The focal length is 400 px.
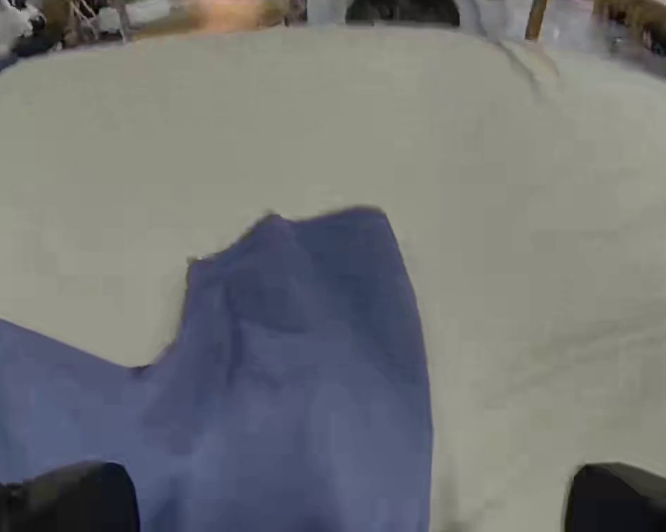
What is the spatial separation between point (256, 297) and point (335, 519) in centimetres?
12.9

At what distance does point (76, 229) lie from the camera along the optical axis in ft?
0.937

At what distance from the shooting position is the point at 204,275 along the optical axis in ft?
0.808

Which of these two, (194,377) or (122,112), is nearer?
(194,377)

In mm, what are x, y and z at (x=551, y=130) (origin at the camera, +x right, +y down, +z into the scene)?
(240, -152, 383)

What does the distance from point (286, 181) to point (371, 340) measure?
0.529 feet

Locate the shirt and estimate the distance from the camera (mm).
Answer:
(256, 429), 180 mm

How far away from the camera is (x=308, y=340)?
210mm

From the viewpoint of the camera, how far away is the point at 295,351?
205mm

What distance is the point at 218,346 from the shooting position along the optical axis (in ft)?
0.692

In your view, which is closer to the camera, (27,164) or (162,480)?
(162,480)

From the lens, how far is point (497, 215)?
287 mm

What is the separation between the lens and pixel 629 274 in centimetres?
24.7

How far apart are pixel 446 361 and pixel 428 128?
252 millimetres

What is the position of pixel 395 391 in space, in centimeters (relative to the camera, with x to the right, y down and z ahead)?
(3.1, 6.3, 19.1)

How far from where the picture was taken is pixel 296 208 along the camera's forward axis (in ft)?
0.961

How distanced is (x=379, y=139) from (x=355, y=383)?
0.244m

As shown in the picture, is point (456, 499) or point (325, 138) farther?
point (325, 138)
